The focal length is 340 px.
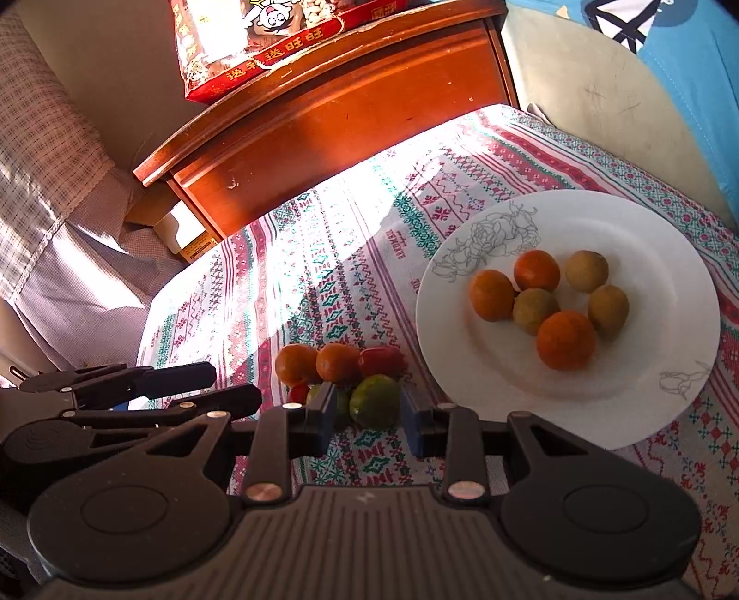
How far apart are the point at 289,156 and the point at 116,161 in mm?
606

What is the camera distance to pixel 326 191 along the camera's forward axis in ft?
1.263

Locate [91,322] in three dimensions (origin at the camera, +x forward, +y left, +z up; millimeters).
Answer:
(478, 495, -23)

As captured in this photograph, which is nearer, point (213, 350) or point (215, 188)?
point (213, 350)

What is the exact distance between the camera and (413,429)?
100 mm

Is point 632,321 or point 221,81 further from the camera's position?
point 221,81

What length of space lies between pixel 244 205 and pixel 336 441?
0.324 metres

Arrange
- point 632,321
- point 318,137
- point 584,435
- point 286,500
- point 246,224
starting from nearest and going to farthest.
point 286,500 < point 584,435 < point 632,321 < point 318,137 < point 246,224

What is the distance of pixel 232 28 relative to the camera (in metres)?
0.369

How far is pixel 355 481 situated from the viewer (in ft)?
0.581

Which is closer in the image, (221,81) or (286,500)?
(286,500)

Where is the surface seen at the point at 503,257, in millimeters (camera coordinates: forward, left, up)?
(228, -99, 38)

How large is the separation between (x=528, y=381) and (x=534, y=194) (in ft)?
0.516

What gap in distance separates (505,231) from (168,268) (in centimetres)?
56.6

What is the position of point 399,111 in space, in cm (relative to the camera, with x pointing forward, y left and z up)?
(35.5, -4.2, 23.4)

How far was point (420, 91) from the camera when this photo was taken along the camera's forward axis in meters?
0.339

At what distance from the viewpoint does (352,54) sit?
286 mm

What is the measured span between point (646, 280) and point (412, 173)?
25.9 centimetres

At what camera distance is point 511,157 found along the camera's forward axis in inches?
11.61

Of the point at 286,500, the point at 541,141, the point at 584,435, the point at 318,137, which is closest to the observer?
the point at 286,500

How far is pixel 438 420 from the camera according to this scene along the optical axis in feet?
0.310

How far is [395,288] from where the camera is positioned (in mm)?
257

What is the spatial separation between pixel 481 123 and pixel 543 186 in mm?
158
